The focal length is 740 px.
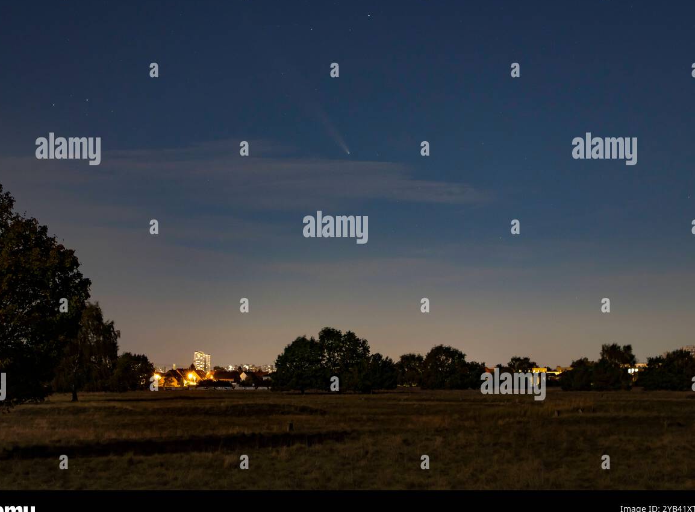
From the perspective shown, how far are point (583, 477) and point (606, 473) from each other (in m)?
1.34

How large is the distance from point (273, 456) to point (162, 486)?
8.63 m

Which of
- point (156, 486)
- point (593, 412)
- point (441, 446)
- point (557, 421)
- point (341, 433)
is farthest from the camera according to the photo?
point (593, 412)

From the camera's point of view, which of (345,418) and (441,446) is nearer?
(441,446)

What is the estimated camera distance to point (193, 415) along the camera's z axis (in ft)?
212

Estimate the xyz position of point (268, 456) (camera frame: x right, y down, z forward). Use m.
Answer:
(-3.45, 8.74, 32.33)

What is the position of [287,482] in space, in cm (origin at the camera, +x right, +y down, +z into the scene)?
(-203, 765, 2508)

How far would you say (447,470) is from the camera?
28648mm

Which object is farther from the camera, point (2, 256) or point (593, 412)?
point (593, 412)

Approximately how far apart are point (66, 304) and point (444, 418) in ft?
112

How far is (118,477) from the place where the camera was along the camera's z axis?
26.5 metres

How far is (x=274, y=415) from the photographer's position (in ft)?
212

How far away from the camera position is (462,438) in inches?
1573

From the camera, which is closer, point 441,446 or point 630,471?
point 630,471

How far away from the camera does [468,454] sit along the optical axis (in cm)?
3357

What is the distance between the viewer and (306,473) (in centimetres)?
2769

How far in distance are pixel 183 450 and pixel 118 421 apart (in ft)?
75.4

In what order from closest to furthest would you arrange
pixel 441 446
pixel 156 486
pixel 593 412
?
pixel 156 486 → pixel 441 446 → pixel 593 412

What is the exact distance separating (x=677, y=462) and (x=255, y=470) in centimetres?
1705

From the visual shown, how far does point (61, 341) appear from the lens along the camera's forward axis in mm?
28979

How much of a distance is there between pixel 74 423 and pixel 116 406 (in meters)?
26.3

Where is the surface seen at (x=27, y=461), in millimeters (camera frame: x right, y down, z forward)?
(-13166, 8447, 30356)
